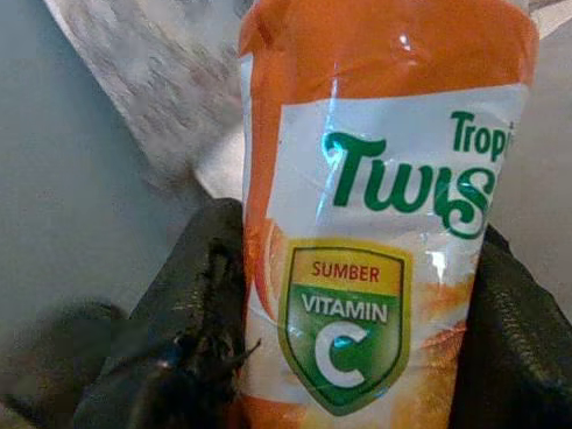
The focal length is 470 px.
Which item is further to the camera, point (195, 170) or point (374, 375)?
point (195, 170)

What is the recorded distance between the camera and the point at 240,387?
0.219ft

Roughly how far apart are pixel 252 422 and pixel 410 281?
0.03 metres

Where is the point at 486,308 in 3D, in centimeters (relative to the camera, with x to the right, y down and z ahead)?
(2.7, 1.3, 6.4)

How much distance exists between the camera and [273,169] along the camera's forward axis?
0.06 m

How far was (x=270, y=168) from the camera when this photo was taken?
6.3 cm

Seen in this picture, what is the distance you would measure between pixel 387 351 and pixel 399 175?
2.3 cm

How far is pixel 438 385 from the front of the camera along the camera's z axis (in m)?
0.07

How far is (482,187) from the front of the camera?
6.1 centimetres

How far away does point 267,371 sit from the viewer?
6.5cm

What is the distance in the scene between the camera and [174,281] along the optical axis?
65 millimetres

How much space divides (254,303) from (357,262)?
16mm

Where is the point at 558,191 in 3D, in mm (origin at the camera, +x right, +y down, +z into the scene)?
(118, -10, 200)

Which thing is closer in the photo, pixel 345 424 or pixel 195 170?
pixel 345 424

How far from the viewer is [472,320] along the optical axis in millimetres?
67

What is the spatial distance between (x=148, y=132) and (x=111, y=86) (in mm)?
75

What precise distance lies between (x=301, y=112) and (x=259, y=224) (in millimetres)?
17

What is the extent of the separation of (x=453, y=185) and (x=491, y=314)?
1.8cm

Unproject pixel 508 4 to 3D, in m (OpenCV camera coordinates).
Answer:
(0.029, -0.027, 0.058)

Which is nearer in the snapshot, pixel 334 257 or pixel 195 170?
pixel 334 257

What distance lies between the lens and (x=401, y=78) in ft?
0.18
